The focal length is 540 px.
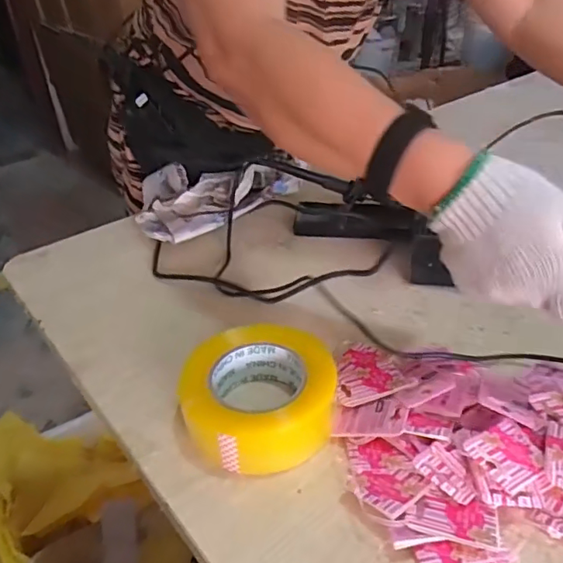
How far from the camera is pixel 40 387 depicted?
154.7 cm

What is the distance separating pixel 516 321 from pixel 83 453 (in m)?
0.86

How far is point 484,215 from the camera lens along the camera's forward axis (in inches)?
14.24

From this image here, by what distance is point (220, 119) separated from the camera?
0.85 meters

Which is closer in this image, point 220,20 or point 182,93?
point 220,20

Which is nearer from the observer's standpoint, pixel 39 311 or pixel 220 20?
pixel 220 20

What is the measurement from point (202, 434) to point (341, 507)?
0.12 meters

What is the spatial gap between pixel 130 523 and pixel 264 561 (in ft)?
2.27

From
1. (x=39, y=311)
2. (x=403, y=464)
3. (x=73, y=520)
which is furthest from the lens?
(x=73, y=520)

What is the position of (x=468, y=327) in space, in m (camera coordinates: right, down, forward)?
(0.197, 0.049, 0.568)

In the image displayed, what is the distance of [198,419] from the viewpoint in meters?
0.45

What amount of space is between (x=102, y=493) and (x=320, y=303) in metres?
0.65

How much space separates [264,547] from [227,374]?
0.16 m

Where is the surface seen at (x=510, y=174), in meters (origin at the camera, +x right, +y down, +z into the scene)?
(0.152, -0.071, 0.358)

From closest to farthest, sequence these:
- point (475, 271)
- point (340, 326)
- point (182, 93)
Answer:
point (475, 271), point (340, 326), point (182, 93)

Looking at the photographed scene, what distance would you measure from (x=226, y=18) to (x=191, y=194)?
1.198 ft

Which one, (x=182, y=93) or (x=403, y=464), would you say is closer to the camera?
(x=403, y=464)

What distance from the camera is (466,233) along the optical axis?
1.221ft

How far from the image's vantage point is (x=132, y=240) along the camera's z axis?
2.476 feet

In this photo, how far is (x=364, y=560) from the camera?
0.37 metres

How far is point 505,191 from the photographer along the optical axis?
355 millimetres

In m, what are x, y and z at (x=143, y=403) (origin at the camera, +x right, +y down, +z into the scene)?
(-0.130, 0.114, 0.504)

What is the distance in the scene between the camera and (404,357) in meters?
0.51
